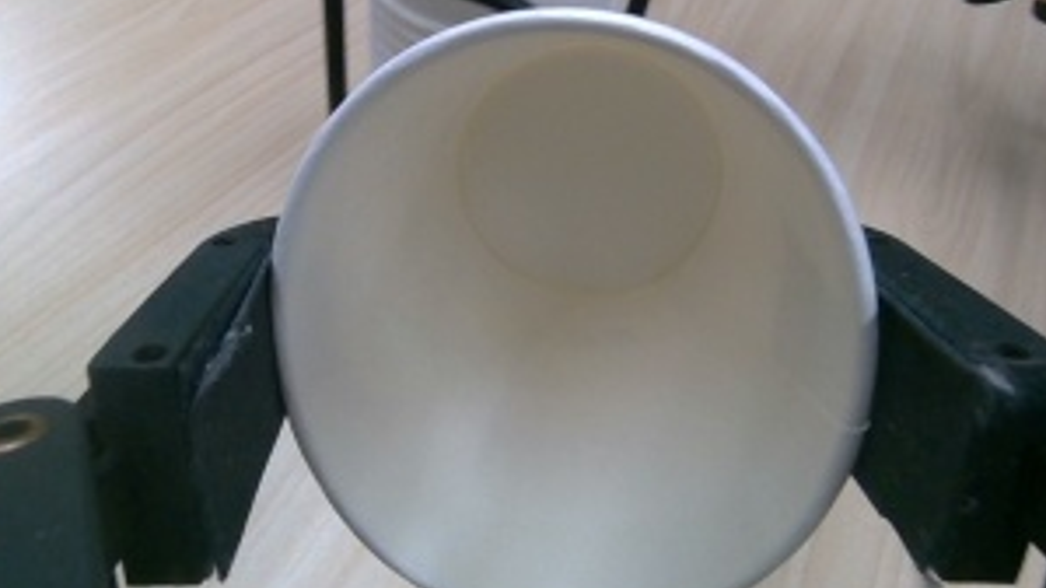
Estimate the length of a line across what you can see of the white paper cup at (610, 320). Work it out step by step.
Actual size ≈ 6.3 cm
Edges: (278, 320), (872, 320)
Apparent size = 872 - 278 = 594 px
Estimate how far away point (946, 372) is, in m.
0.066
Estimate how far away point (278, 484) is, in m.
0.222
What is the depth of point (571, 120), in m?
0.118
